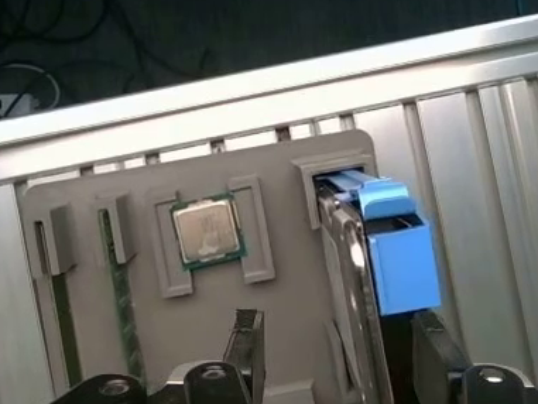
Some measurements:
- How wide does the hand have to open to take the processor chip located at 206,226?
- Probably around 3.4 cm.
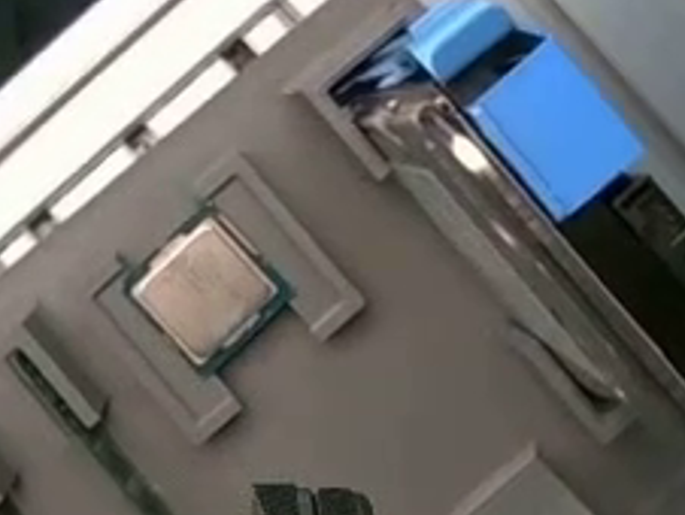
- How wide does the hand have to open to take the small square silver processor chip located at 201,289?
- Probably around 3.3 cm.
